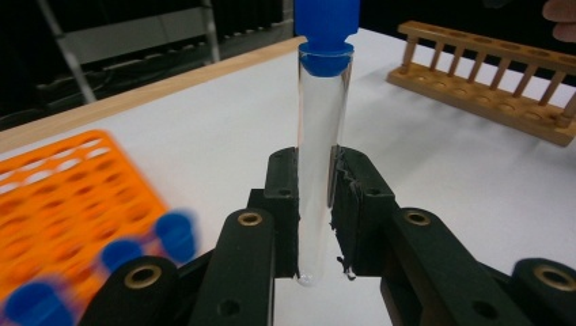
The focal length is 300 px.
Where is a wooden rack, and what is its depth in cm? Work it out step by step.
Position in the image: (545, 120)
Endpoints: (479, 114), (496, 40)
Size in the image = √((496 - 479)² + (114 - 40)²) = 76 px
True size ≈ 9.1 cm
Distance from the camera = focal length × true size / size in the image = 300 × 9.1 / 76 = 35.9 cm
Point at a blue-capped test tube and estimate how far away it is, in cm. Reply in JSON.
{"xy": [326, 16], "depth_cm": 6.1}
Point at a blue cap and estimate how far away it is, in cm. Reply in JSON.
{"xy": [34, 309], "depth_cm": 8.6}
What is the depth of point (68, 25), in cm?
147.3
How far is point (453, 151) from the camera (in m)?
0.335
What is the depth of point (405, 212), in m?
0.074
